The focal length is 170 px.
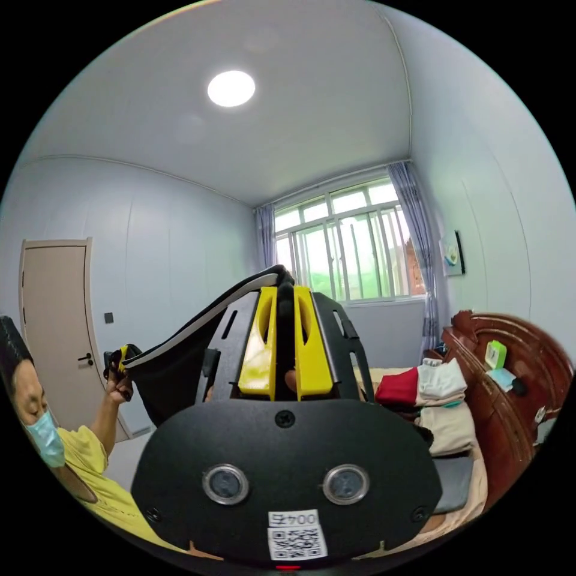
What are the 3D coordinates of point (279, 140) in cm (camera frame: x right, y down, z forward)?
(-8.9, -166.8, 141.3)

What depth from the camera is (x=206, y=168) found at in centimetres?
164.7

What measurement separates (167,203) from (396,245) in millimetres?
2958

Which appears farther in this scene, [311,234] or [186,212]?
[311,234]

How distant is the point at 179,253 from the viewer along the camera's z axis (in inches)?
67.37

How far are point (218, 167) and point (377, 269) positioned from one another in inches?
96.93

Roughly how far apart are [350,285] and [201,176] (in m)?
2.549

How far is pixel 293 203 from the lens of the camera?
2.529 meters

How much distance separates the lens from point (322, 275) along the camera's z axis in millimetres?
2473

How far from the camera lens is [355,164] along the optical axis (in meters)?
1.821

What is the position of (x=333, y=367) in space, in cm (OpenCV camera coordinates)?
(2.0, 3.3, 6.6)

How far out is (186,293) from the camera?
1.763 metres

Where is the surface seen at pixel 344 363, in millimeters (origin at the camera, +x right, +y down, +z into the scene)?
(25, 32, 67)

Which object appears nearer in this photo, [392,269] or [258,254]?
[392,269]

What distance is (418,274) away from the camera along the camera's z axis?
5.695 feet

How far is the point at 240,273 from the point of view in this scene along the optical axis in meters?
2.504

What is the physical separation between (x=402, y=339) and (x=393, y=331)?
0.167m

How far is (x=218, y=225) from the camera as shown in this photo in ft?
7.243

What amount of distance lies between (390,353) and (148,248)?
3.156 m

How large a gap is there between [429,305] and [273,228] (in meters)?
2.514
